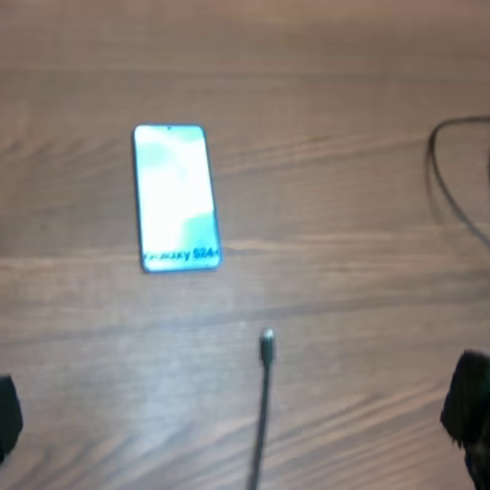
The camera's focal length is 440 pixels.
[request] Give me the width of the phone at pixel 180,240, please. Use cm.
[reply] About 7.4 centimetres.
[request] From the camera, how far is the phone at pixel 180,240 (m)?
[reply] About 0.420 metres.
